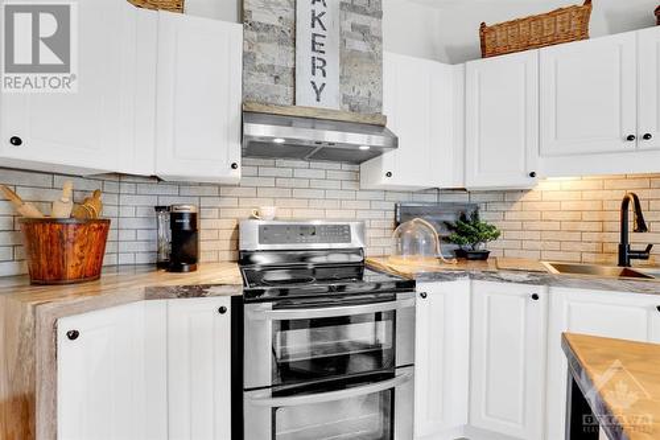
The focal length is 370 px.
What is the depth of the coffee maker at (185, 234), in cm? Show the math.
Opposite edges: (185, 204), (182, 272)
Actual span ≈ 32.3 cm
Apparent span = √((185 - 182)² + (272 - 204)²) = 68 px
Distance = focal length × actual span / apparent span = 370 × 32.3 / 68 = 175.7 cm
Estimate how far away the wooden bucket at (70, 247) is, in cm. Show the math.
Opposite edges: (20, 228), (109, 228)
Actual span ≈ 33.1 cm
Apparent span = 109 - 20 = 89 px
Distance = focal length × actual span / apparent span = 370 × 33.1 / 89 = 137.6 cm
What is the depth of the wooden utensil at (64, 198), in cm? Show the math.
Opposite edges: (66, 181), (60, 218)
Actual span ≈ 14.6 cm
Apparent span = √((66 - 60)² + (218 - 181)²) = 37 px
Distance = focal length × actual span / apparent span = 370 × 14.6 / 37 = 146.0 cm
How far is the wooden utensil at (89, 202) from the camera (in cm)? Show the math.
Opposite edges: (72, 207), (102, 207)
Actual span ≈ 13.1 cm
Apparent span = 102 - 72 = 30 px
Distance = focal length × actual span / apparent span = 370 × 13.1 / 30 = 161.6 cm
